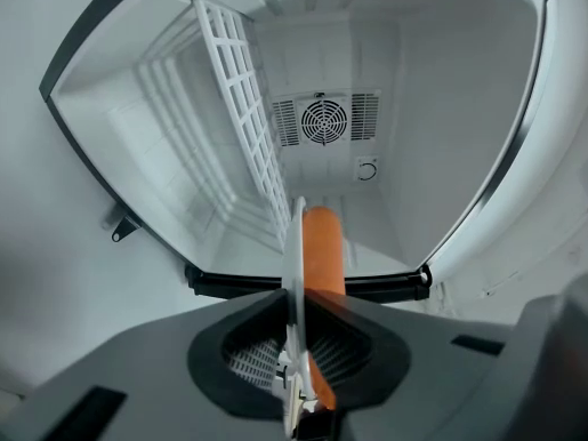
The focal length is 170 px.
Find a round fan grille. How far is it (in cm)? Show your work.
Position in the image: (322, 121)
Opposite edges: (307, 137), (340, 105)
Apparent size = √((340 - 307)² + (137 - 105)²) = 46 px
Real size ≈ 8.8 cm
Depth = focal length × real size / apparent size = 170 × 8.8 / 46 = 32.5 cm
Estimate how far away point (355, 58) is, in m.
0.224
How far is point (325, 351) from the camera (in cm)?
7.7
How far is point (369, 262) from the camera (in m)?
0.295
